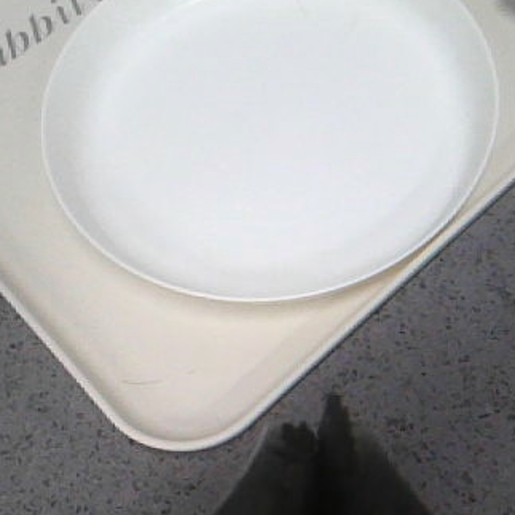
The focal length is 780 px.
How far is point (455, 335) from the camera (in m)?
0.292
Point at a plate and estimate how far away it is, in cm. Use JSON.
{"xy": [271, 123], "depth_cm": 33.5}
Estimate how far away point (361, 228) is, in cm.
31.0
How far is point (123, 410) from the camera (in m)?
0.283
